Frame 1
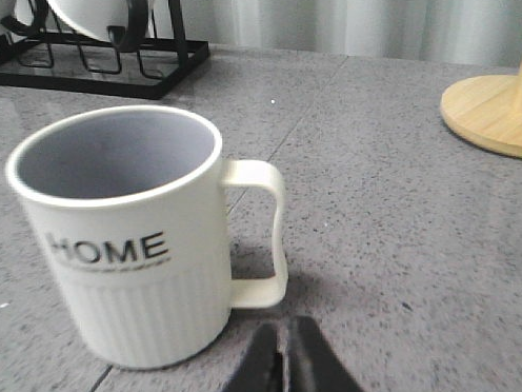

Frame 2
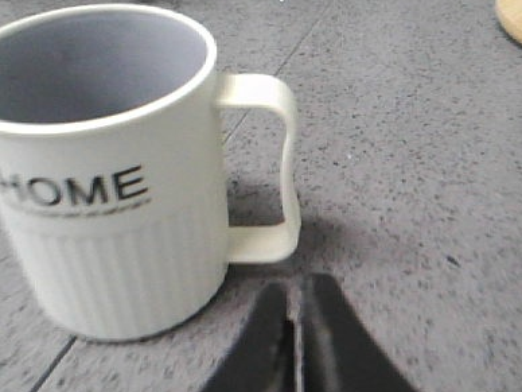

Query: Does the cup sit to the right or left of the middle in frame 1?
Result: Left.
